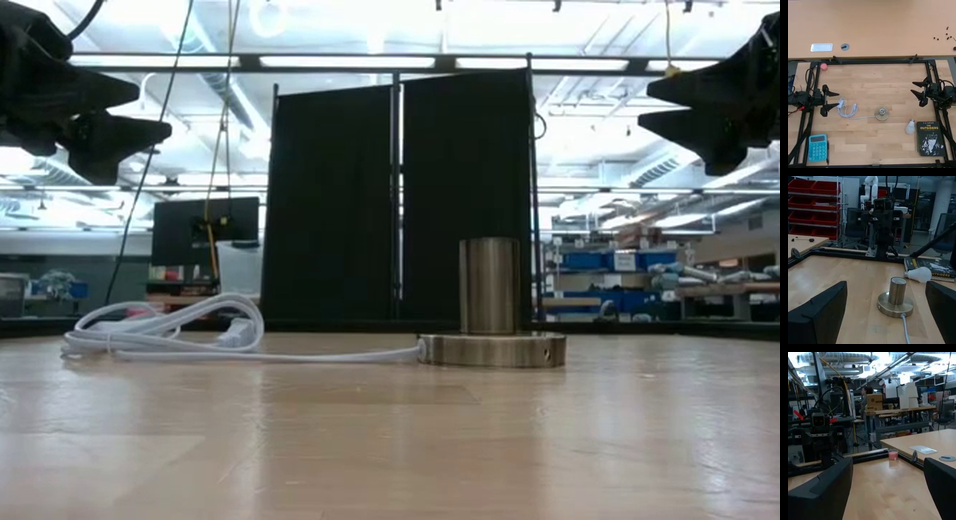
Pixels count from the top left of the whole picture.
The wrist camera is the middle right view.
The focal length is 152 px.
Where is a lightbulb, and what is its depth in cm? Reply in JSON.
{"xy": [918, 273], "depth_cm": 53.9}
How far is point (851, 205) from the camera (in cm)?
340.1
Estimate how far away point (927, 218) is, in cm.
403.8
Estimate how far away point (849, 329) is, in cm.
30.4
